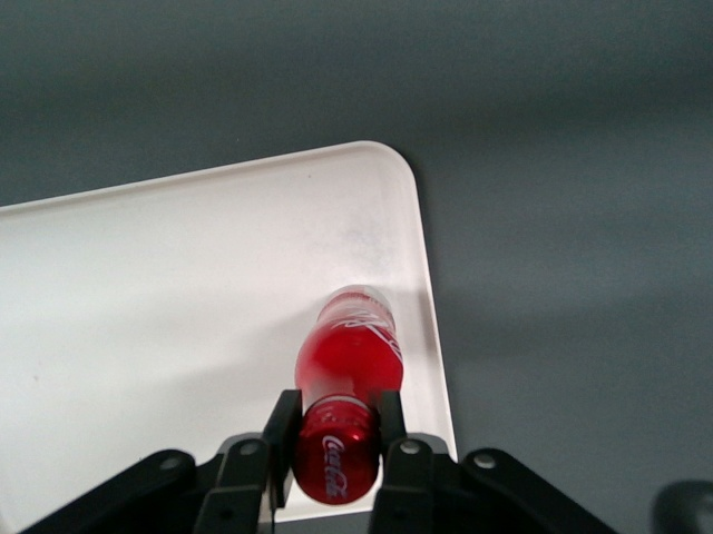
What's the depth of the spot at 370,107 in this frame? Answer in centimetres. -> 29.0 cm
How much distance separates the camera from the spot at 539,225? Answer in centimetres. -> 29.7 cm
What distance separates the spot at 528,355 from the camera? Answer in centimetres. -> 31.0 cm
